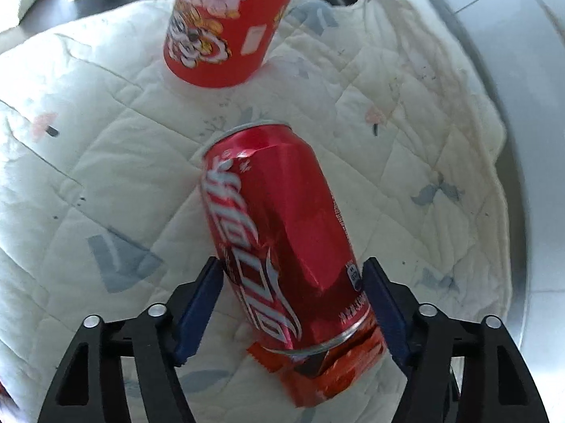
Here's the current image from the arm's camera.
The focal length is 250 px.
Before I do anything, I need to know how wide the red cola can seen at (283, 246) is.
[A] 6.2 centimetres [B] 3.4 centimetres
A
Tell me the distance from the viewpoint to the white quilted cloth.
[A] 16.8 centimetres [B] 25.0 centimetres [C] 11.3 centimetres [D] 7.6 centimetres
C
